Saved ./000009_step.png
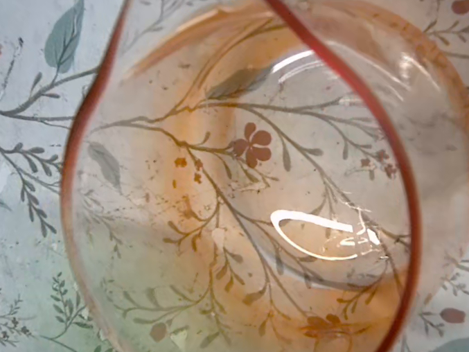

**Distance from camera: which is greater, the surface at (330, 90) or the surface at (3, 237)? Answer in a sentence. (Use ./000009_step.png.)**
Comparing how far the surface at (330, 90) and the surface at (3, 237) are from the camera, the farther is the surface at (3, 237).

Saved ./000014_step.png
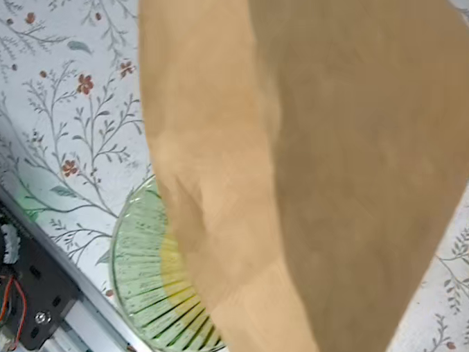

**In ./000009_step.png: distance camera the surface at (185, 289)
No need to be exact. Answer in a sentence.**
The distance from the camera to the surface at (185, 289) is 197 mm.

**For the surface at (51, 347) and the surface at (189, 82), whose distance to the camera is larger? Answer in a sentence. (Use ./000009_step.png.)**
Of the pair the surface at (51, 347) and the surface at (189, 82), the one farther out is the surface at (51, 347).

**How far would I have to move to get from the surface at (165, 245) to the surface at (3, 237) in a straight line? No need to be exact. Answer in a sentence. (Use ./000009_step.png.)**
From the surface at (165, 245) to the surface at (3, 237) it is 89 mm.

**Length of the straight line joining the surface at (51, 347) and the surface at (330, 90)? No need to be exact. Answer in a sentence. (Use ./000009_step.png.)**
As the crow flies, the surface at (51, 347) to the surface at (330, 90) is 177 mm.

